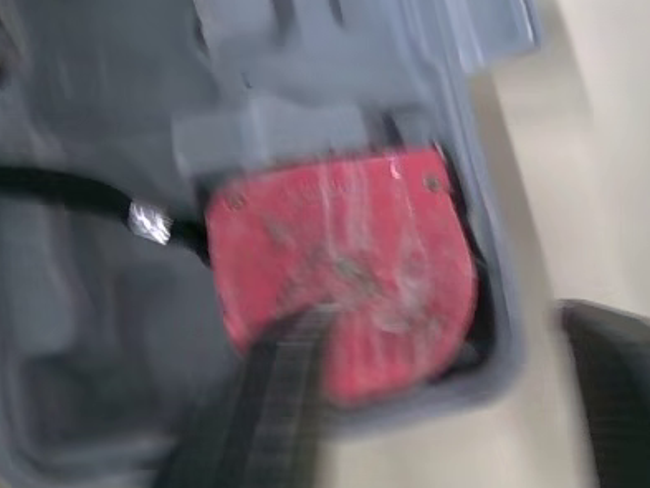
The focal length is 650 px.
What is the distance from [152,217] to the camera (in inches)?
6.41

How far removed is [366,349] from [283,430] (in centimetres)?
7.5

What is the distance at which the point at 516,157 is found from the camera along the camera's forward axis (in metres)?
0.17

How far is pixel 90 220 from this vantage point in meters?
0.16

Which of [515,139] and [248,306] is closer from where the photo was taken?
[248,306]

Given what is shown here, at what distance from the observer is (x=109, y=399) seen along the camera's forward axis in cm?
15.6

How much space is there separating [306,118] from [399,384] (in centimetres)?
7.0

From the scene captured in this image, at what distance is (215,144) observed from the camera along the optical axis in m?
0.17

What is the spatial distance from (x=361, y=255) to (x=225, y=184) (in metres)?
0.04

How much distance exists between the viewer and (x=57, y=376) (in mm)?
156

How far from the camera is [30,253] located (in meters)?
0.16

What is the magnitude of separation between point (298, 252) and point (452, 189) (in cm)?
4.0

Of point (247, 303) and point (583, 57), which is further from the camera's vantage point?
point (583, 57)

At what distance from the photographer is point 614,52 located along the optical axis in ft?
0.61

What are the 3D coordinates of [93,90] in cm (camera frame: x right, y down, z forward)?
(-5.7, -3.8, 16.9)

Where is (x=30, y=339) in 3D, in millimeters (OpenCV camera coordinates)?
(-68, 22, 155)

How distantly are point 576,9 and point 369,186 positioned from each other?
3.61 inches

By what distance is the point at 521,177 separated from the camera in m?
0.17

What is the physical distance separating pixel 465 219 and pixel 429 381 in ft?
0.13

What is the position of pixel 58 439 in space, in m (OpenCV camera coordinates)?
(-0.061, 0.045, 0.151)

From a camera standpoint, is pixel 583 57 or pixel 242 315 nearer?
pixel 242 315
